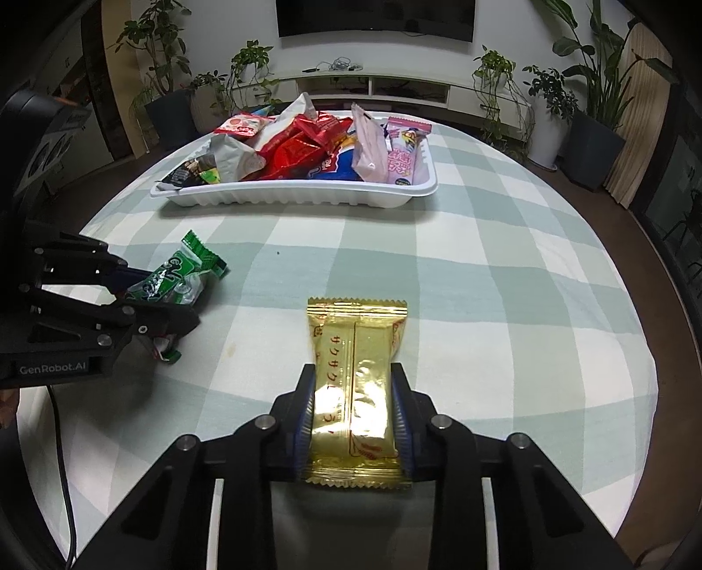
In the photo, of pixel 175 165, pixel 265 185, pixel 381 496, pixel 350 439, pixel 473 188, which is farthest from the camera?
pixel 175 165

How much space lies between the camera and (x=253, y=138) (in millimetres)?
219

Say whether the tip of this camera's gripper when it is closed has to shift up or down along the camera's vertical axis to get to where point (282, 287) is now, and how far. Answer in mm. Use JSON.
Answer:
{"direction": "up", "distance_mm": 47}

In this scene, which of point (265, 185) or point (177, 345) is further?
point (265, 185)

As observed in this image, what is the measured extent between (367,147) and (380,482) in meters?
0.23

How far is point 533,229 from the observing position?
20.0 centimetres

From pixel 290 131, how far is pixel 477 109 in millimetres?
1673

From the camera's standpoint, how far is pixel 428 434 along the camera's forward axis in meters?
0.06

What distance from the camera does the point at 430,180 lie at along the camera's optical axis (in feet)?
0.61

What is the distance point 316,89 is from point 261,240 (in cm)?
203.5

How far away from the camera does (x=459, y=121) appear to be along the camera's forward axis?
1.50 meters

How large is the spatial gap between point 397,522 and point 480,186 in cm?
29.2

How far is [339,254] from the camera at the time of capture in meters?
0.18

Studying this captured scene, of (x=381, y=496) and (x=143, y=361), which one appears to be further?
(x=143, y=361)

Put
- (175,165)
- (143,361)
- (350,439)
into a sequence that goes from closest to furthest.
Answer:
1. (350,439)
2. (143,361)
3. (175,165)

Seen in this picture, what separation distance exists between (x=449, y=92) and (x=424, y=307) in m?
1.76

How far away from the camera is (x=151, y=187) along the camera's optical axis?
0.27 metres

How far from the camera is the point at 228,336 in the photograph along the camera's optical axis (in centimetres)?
14.4

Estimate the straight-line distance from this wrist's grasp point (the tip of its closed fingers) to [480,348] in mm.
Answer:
71

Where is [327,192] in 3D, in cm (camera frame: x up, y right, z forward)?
(8.7, -1.9, 19.6)

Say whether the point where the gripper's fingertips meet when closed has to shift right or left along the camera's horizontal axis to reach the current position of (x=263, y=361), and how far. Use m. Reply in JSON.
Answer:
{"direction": "left", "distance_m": 0.049}

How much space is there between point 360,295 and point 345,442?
3.87 inches

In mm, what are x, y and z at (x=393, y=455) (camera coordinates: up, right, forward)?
(-46, 12, 71)

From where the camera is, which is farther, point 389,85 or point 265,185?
point 389,85

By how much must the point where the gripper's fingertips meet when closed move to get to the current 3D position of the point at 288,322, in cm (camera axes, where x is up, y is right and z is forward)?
(2.7, -3.8, 2.0)

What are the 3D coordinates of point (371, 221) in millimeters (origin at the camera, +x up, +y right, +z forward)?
(64, 14, 201)

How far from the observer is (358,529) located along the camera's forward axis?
0.286ft
